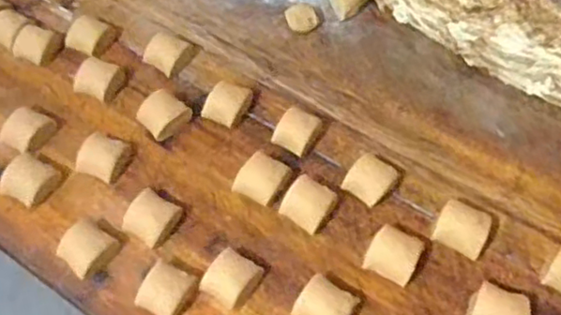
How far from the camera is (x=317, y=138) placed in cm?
82.7

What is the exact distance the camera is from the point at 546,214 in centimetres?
81.8

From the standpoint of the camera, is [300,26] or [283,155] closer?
[283,155]

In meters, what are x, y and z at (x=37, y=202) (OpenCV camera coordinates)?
(-0.299, 0.056, 0.742)

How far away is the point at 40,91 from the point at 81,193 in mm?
164

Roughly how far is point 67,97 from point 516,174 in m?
0.600

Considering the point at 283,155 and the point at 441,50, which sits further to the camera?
the point at 441,50

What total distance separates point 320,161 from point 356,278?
0.159 meters

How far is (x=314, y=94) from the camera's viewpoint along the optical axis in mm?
886

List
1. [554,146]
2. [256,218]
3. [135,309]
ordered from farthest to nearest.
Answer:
[554,146] → [256,218] → [135,309]

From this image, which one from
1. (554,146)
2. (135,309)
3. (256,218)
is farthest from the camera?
(554,146)

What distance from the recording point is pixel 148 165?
31.52 inches

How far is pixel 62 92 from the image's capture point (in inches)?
32.19

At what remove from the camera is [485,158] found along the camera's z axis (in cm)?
86.0

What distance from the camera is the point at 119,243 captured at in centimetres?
73.9

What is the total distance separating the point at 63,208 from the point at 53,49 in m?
0.248

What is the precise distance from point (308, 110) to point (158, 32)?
25.2 centimetres

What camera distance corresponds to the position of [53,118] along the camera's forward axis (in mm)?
795

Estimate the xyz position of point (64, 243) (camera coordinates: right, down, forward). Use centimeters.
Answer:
(-25.4, 10.0, 71.8)

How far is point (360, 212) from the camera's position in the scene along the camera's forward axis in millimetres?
792

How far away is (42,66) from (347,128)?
0.434 metres

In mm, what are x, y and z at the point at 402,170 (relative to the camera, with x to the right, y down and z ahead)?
(156, 14, 841)
